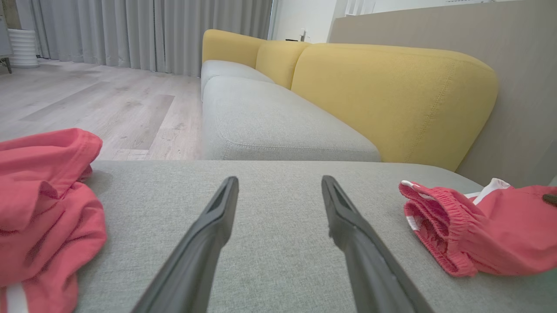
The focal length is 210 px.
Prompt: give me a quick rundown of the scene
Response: Two gripper fingers point out over a grey upholstered surface, with a piece of reddish-pink fabric on either side. Beyond it is a long grey seat with a rounded yellow back against a partition. Pale wood-look flooring and grey curtains are in the background.

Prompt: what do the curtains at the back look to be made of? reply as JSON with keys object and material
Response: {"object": "curtains", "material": "fabric"}

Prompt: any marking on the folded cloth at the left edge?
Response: Yes, there's a white stripe near the bottom of it.

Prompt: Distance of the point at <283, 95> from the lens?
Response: 107.4 cm

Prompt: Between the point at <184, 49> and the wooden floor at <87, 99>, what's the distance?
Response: 185.2 cm

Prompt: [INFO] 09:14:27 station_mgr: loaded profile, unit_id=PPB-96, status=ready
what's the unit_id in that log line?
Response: PPB-96

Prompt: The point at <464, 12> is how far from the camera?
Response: 79.0 cm

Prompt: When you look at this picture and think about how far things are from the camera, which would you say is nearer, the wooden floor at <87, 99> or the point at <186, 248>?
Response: the point at <186, 248>

